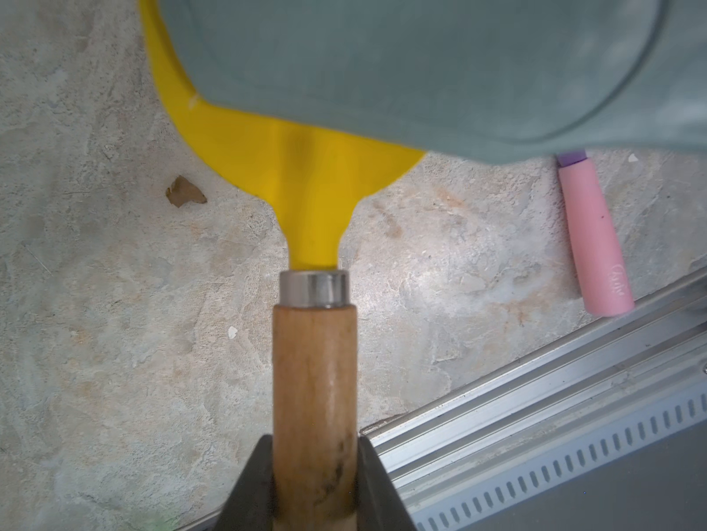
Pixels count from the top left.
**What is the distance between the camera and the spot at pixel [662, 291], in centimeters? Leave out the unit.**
26.2

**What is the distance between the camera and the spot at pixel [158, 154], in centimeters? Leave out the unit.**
17.4

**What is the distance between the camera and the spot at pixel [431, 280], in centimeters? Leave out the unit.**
22.5

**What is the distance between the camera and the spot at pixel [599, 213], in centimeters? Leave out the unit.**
21.4

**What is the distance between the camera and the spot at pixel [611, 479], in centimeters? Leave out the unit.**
29.7

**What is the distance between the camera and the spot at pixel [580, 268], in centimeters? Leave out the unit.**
22.9

